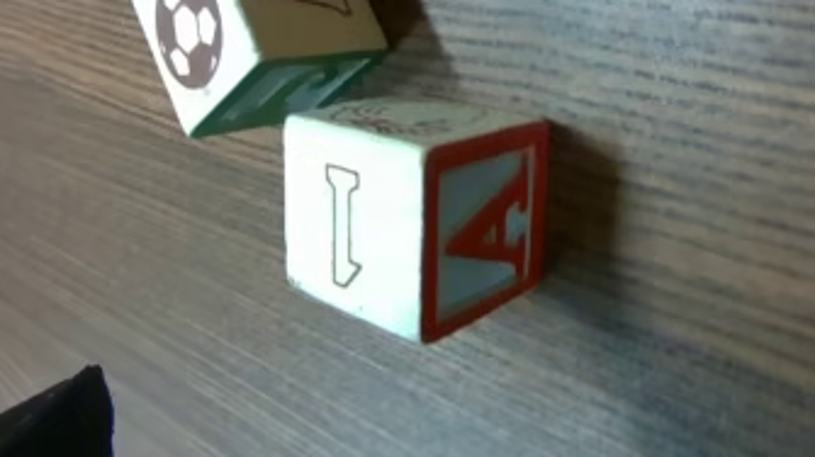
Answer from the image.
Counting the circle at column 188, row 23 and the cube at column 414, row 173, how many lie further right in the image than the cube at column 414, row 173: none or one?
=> None.
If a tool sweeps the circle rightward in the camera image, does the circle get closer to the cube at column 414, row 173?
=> Yes.
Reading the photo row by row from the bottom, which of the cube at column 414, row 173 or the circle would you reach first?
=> The cube.
